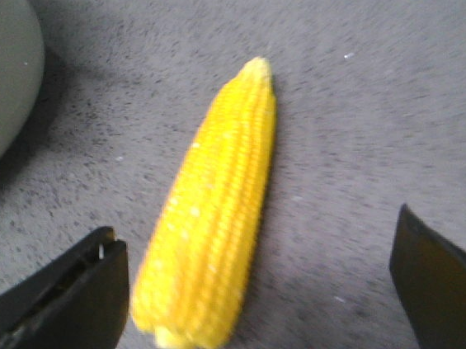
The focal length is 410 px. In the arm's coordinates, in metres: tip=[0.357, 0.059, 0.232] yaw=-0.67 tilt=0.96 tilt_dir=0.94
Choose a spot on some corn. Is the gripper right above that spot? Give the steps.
Corn: at (188, 295)
Where the gripper would land: (272, 331)
Offset right in the image ≈ -0.035 m
Offset up in the image ≈ 0.008 m
Image right, in the arm's axes = (cos(yaw), sin(yaw)) = (cos(-0.67), sin(-0.67)) = (0.784, -0.621)
Image up, in the arm's axes = (-sin(yaw), cos(yaw)) = (0.621, 0.784)
Move = offset right * image right + offset up * image up = -0.035 * (0.784, -0.621) + 0.008 * (0.621, 0.784) = (-0.022, 0.028) m
Goal = tip + move = (0.357, 0.059) + (-0.022, 0.028) = (0.335, 0.087) m
Distance to move = sqrt((-0.022)^2 + 0.028^2) = 0.036 m
Lined up (within 0.02 m)? 0.036 >= 0.02, so no
